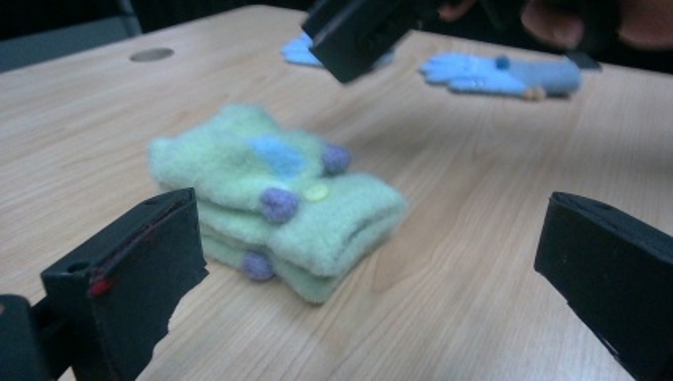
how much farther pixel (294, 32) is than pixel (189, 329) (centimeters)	32.8
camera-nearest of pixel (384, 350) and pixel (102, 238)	pixel (102, 238)
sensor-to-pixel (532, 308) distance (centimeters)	14.7
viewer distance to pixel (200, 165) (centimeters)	14.7
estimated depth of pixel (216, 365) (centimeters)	13.1
